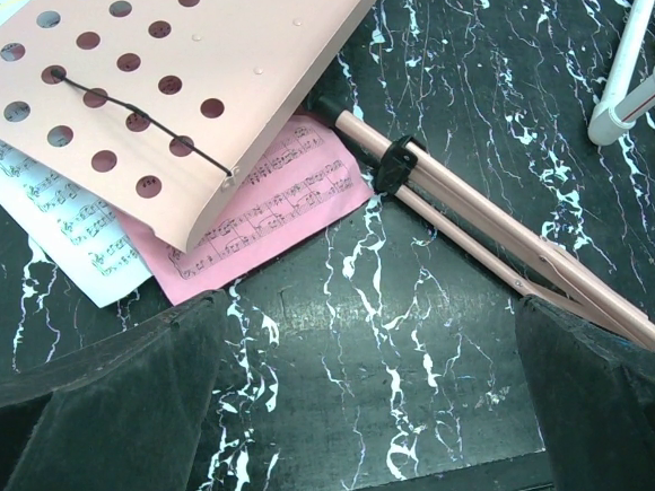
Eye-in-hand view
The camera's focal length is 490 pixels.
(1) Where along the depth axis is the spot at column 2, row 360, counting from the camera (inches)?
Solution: Estimated at 15.4 in.
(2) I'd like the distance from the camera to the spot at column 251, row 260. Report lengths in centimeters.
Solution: 42.1 cm.
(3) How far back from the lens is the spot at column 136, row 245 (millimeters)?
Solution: Roughly 415 mm from the viewpoint.
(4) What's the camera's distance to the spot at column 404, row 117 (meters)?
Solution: Approximately 0.509 m.
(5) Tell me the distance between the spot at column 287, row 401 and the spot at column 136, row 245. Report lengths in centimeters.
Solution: ~17.7 cm
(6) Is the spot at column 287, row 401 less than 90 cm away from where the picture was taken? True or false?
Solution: true
